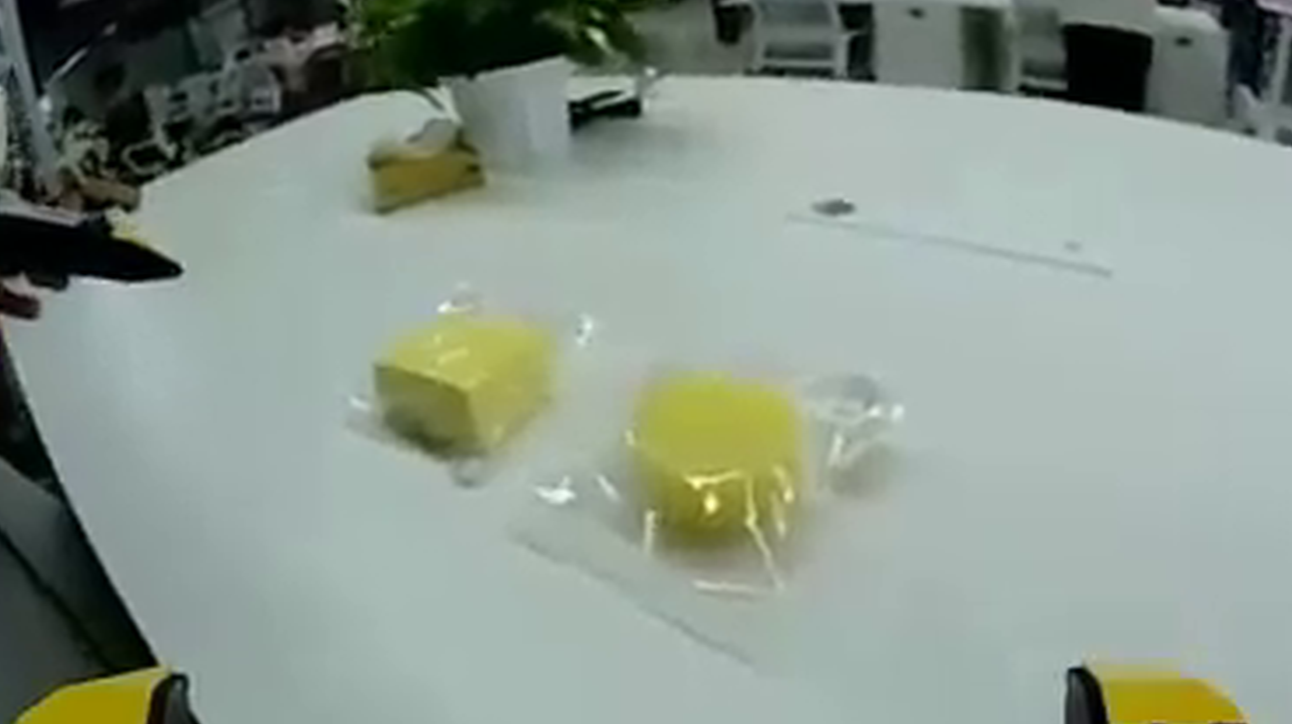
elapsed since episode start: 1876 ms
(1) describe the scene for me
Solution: A white table with two wrapped items in clear plastic near the middle, one blocky and one rounded, both yellow. Further back there's a leafy plant in a white pot with a tissue-box-like item beside it, and a cluttered room with white furniture behind. Yellow and black gripper tips show at the bottom corners, and a dark pointed object pokes in from the left.
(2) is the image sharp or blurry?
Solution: It's fairly blurry and low-res, with soft edges throughout.
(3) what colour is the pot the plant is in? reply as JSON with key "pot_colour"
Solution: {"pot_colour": "white"}
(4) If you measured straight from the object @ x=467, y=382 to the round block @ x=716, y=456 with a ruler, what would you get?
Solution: around 14.0 cm
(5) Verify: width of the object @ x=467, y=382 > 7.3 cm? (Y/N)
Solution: Y
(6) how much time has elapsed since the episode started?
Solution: 1876 ms have elapsed since the episode started.
